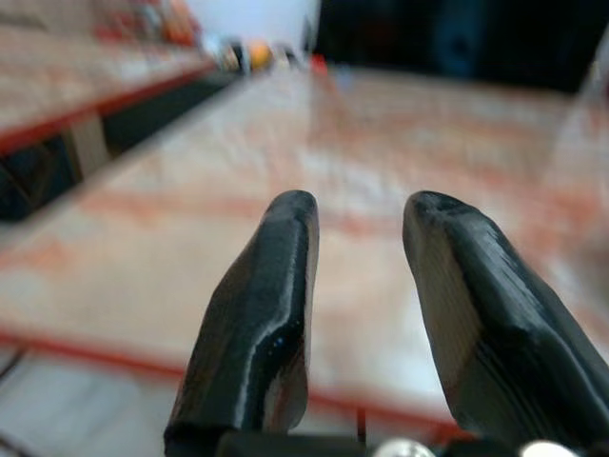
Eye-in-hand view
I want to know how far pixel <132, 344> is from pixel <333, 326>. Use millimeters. Around 95 millimeters.
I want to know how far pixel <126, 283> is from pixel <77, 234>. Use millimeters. Around 65 millimeters.
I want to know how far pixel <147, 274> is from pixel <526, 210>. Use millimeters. Around 308 millimeters.
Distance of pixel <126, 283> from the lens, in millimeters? Around 210 millimeters.
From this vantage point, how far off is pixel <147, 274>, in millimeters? Around 217 millimeters.
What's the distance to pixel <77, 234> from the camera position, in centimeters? Around 24.5 centimeters.
